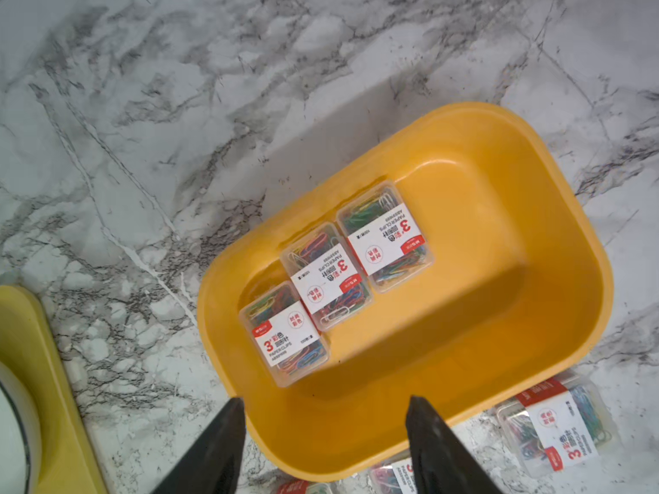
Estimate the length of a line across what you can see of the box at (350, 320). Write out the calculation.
Real span ≈ 24.3 cm
Edge pixels: (226, 389), (575, 198)
Apparent span = √((575 - 226)² + (389 - 198)²) = 398 px
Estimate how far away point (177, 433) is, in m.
0.274
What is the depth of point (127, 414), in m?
0.280
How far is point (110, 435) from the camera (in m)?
0.284
